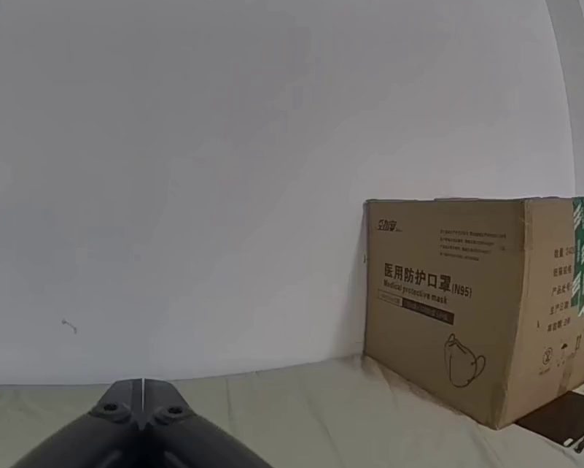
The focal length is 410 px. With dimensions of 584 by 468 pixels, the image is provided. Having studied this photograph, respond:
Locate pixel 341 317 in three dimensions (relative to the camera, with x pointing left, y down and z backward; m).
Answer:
(-0.170, 0.269, -1.358)

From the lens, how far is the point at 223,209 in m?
1.167

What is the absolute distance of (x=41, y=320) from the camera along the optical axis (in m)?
0.972

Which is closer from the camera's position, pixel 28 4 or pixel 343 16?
pixel 28 4

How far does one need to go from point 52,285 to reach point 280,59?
947mm

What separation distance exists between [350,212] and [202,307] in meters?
0.548

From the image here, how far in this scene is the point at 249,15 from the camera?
1165 millimetres

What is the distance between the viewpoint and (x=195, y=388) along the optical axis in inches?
42.04

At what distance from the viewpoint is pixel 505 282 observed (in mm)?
867

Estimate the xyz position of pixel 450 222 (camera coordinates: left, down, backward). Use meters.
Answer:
(-0.406, -0.023, -1.028)

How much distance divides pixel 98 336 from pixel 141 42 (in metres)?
0.855

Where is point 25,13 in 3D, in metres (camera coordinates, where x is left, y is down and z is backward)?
(0.716, -0.641, -0.887)

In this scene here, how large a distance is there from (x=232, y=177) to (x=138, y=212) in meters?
0.286

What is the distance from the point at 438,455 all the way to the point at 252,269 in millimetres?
715

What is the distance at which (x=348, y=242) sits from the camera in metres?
1.345

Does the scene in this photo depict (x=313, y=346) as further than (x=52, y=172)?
Yes

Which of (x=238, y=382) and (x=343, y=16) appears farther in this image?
(x=343, y=16)

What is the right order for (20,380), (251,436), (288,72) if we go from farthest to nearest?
1. (288,72)
2. (20,380)
3. (251,436)

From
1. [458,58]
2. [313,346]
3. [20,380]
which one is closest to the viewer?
[20,380]

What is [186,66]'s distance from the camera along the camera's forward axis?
3.594ft

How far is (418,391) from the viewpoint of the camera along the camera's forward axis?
1084 millimetres

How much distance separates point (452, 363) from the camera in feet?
3.318

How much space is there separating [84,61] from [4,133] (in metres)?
0.307
